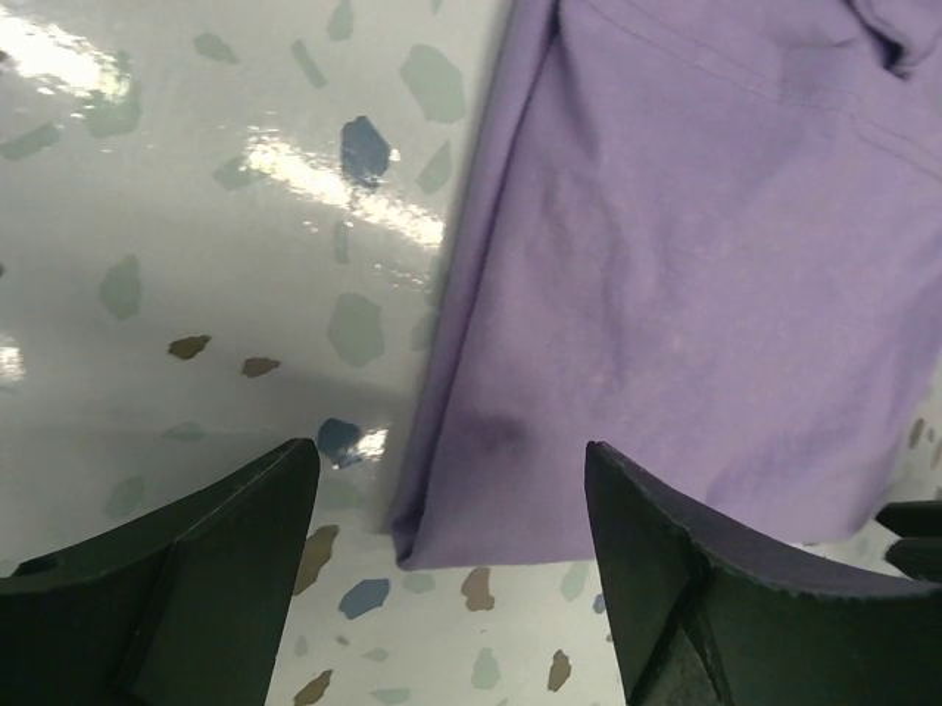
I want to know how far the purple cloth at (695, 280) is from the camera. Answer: ~0.183 m
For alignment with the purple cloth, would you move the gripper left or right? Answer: right
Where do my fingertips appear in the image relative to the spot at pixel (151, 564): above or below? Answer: above
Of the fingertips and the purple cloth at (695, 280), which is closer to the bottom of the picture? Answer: the fingertips
